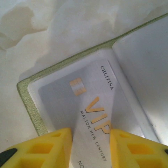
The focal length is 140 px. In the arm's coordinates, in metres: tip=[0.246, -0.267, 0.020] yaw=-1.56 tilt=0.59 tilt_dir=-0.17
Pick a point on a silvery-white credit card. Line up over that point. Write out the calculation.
Silvery-white credit card: pixel (60, 101)
Spot straight below the gripper: (90, 135)
Gap right in the image: about -0.022 m
Gap up in the image: about 0.023 m
Image right, in the arm's axes = (cos(yaw), sin(yaw)) = (cos(-1.56), sin(-1.56)) = (0.011, -1.000)
Image up, in the arm's axes = (-sin(yaw), cos(yaw)) = (1.000, 0.011)
Move = gap right * image right + gap up * image up = -0.022 * (0.011, -1.000) + 0.023 * (1.000, 0.011) = (0.023, 0.022) m
Goal = tip + move = (0.246, -0.267) + (0.023, 0.022) = (0.269, -0.245) m
Length of the move = sqrt(0.023^2 + 0.022^2) = 0.032 m
Already lined up (within 0.02 m)? 0.032 >= 0.02, so no
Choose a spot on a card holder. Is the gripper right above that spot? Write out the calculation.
Card holder: pixel (28, 101)
Spot straight below the gripper: (90, 135)
Gap right in the image: about -0.045 m
Gap up in the image: about 0.022 m
Image right, in the arm's axes = (cos(yaw), sin(yaw)) = (cos(-1.56), sin(-1.56)) = (0.011, -1.000)
Image up, in the arm's axes = (-sin(yaw), cos(yaw)) = (1.000, 0.011)
Move = gap right * image right + gap up * image up = -0.045 * (0.011, -1.000) + 0.022 * (1.000, 0.011) = (0.022, 0.045) m
Goal = tip + move = (0.246, -0.267) + (0.022, 0.045) = (0.268, -0.222) m
Length of the move = sqrt(0.022^2 + 0.045^2) = 0.050 m
Lined up (within 0.02 m)? 0.050 >= 0.02, so no
